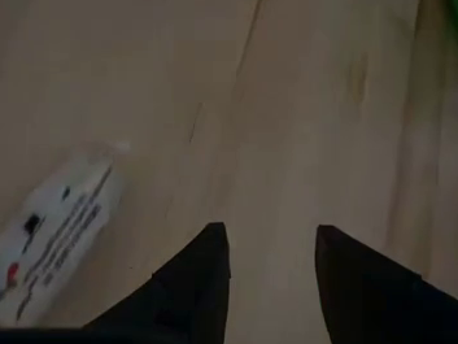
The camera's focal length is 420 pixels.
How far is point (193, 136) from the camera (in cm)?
19.2
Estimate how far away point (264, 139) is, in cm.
21.6
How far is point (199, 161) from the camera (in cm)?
19.1
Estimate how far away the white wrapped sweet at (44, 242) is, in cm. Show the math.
Real span ≈ 2.8 cm
Opposite edges: (12, 218), (77, 266)
Span in pixels = √((77 − 12)² + (266 − 218)²) = 81 px
Depth = focal length × real span / span in pixels = 420 × 2.8 / 81 = 14.5 cm
